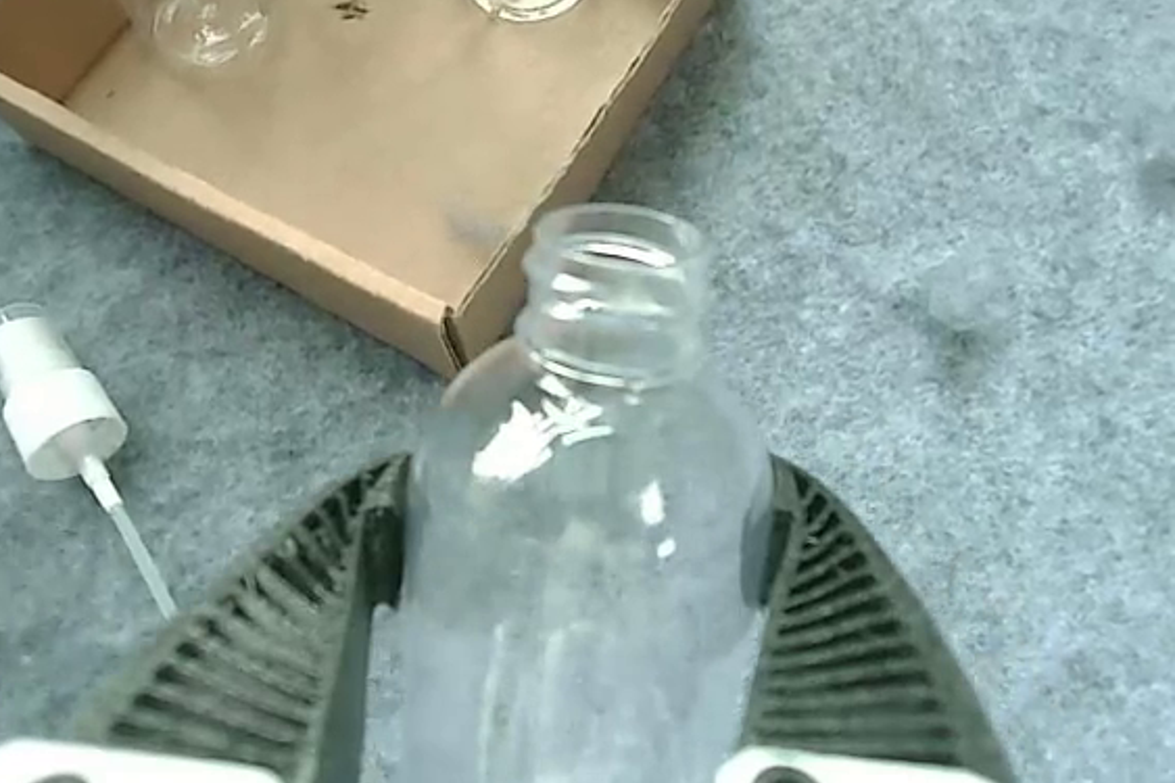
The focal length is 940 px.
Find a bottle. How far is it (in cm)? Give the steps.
Location: (593, 485)
Edges: (409, 505), (768, 509)
Span in the image = sqrt((768 - 409)^2 + (509 - 505)^2) = 359 px
True span: about 4.3 cm
Distance = focal length * true span / span in the image = 940 * 4.3 / 359 = 11.3 cm
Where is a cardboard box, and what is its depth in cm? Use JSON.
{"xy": [378, 176], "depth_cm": 25.3}
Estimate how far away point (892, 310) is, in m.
0.229
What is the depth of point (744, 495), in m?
0.112
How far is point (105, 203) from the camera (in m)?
0.258
